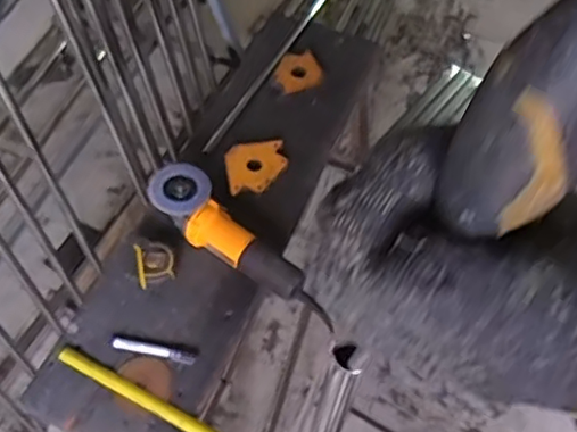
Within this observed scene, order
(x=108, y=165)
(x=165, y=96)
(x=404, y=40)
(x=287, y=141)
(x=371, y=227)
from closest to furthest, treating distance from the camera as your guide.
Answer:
1. (x=371, y=227)
2. (x=287, y=141)
3. (x=165, y=96)
4. (x=108, y=165)
5. (x=404, y=40)

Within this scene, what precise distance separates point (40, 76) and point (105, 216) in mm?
549

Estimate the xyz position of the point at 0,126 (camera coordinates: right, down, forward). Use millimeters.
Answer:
(-415, -129, 991)

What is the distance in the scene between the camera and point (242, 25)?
6.761ft

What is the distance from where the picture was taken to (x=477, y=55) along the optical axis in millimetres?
1957

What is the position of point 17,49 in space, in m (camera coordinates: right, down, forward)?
(-0.737, -0.453, 1.872)

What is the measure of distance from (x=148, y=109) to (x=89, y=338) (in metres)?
0.53

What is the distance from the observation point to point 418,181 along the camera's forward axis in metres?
0.20

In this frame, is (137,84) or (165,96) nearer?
(137,84)

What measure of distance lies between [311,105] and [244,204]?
0.926 feet

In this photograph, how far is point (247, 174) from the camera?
1.20m

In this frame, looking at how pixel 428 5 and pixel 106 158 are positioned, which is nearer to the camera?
pixel 106 158

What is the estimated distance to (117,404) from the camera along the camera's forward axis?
38.84 inches

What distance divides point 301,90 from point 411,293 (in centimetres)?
116.1

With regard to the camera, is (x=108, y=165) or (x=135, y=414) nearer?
(x=135, y=414)

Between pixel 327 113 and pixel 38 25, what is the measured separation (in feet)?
3.13

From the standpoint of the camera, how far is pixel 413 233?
183 mm

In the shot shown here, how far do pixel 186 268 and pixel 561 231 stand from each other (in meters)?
0.95

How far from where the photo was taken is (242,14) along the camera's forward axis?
2.07 meters

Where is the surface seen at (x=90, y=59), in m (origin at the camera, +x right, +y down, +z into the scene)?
(-0.341, -0.269, 1.187)

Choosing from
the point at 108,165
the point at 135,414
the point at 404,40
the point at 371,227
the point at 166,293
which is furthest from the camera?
the point at 404,40

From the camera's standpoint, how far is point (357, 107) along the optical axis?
147.2 cm

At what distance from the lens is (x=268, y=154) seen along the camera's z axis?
1.22m
